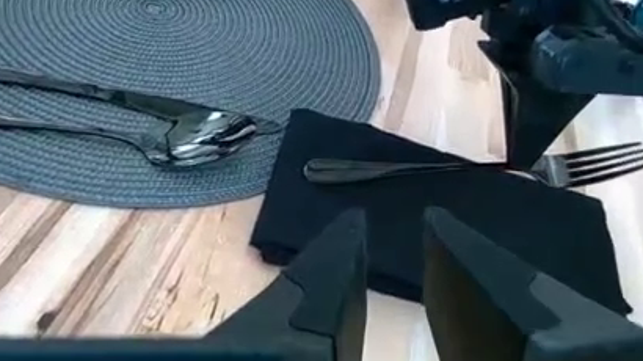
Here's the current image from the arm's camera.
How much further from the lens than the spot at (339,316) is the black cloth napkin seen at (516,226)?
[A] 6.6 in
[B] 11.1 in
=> B
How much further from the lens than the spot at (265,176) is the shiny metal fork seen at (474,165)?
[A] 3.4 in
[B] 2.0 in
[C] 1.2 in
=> B
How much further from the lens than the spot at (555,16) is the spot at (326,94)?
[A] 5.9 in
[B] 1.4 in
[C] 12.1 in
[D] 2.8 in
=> A
